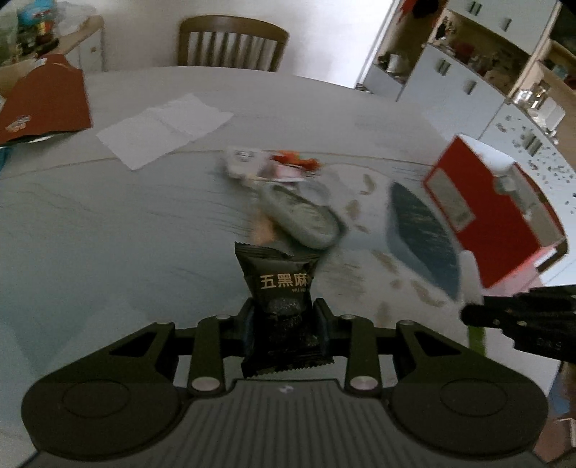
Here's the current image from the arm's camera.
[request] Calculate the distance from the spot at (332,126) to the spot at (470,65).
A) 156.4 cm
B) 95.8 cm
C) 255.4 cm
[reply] C
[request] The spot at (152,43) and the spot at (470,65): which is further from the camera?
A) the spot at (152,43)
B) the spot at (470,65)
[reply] B
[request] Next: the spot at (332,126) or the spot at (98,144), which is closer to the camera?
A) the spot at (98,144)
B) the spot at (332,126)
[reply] A
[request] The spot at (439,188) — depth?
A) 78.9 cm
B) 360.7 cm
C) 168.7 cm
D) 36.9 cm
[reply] D
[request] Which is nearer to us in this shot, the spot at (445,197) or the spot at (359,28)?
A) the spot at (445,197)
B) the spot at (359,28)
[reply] A
